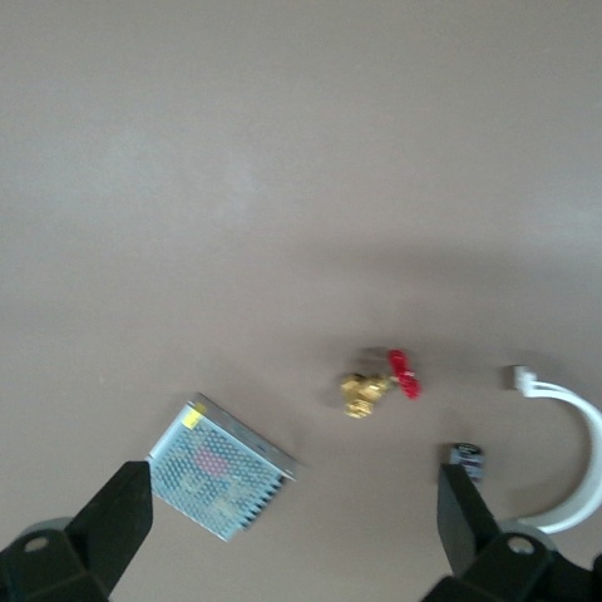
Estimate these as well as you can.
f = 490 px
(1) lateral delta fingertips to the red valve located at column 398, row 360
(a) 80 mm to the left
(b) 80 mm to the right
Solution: (b)
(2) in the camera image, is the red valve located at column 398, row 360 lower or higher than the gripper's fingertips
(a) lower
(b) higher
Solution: (b)
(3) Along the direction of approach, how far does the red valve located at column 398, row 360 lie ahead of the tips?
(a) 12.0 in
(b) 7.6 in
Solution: (a)
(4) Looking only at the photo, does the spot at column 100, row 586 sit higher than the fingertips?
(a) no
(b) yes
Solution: (a)
